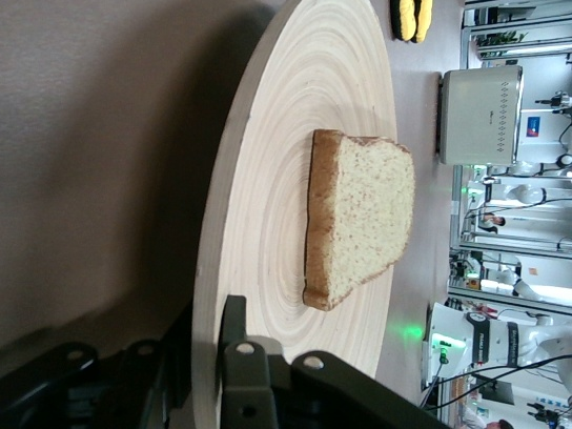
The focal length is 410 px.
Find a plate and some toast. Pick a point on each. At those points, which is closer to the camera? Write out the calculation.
Plate: at (320, 70), depth ~ 23.8 cm
Toast: at (362, 213), depth ~ 28.7 cm
Compare the depths: 23.8 < 28.7
Closer: plate
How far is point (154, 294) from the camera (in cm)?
17.1
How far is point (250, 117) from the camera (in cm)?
14.1
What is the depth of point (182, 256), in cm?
18.6
